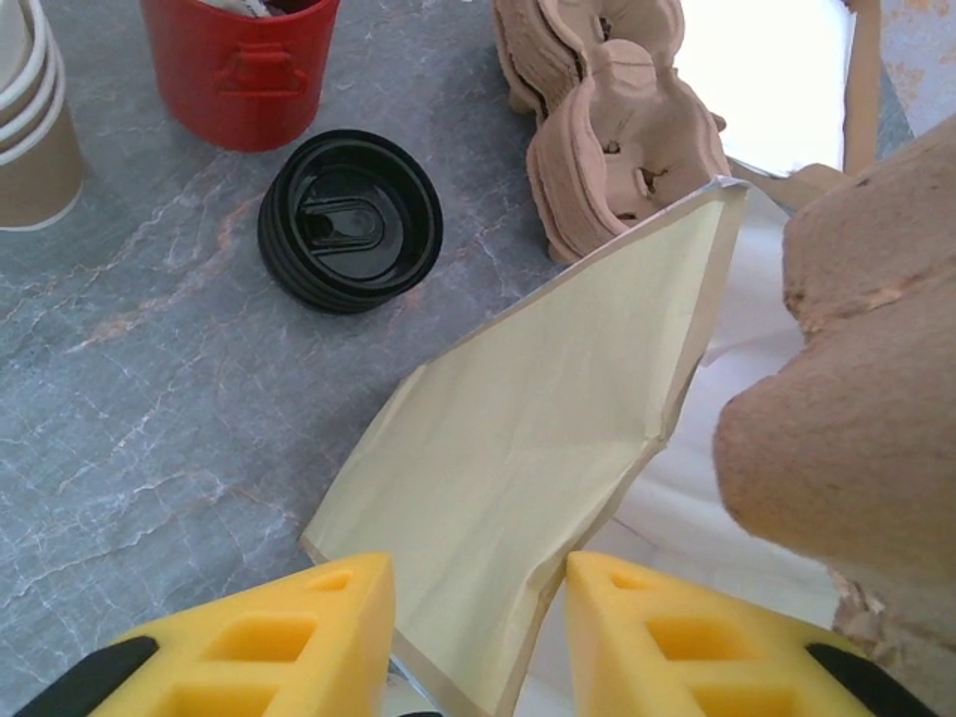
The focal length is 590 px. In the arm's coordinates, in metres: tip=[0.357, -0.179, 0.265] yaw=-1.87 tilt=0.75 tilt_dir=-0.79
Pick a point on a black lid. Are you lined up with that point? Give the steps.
Black lid: pixel (350, 212)
Spot straight below the gripper: (300, 507)
Gap right in the image: about 0.014 m
Gap up in the image: about 0.155 m
Image right, in the arm's axes = (cos(yaw), sin(yaw)) = (cos(-1.87), sin(-1.87)) = (-0.295, -0.956)
Image up, in the arm's axes = (-sin(yaw), cos(yaw)) = (0.956, -0.295)
Move = gap right * image right + gap up * image up = 0.014 * (-0.295, -0.956) + 0.155 * (0.956, -0.295) = (0.144, -0.059) m
Target = tip + move = (0.357, -0.179) + (0.144, -0.059) = (0.501, -0.238) m
Length of the move = sqrt(0.144^2 + (-0.059)^2) = 0.156 m
Lined up (within 0.02 m)? 0.156 >= 0.02, so no
